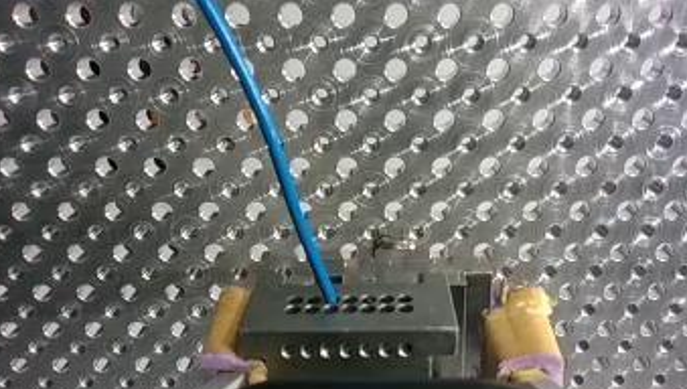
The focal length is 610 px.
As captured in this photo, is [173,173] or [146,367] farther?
[146,367]

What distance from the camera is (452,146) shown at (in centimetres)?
26.4

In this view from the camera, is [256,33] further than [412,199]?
No

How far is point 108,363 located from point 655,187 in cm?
27.6

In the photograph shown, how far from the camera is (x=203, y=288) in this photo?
0.29 m

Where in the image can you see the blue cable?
(270, 128)

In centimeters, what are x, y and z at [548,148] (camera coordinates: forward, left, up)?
(26.4, -9.0, 2.0)

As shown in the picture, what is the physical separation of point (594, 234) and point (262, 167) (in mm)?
156

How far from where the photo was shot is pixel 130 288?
29.4cm

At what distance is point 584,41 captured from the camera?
0.25 metres

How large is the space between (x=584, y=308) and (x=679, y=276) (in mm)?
47

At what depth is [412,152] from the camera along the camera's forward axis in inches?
10.44

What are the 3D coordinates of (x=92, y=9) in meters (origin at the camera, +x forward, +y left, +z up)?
(0.248, 0.098, 0.072)

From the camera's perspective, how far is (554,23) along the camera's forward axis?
24.4 cm

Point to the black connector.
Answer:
(349, 323)

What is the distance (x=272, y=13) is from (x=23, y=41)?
10.0cm

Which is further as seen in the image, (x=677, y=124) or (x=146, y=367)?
(x=146, y=367)

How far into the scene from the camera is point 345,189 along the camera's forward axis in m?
0.27

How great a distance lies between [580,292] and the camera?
0.955 ft
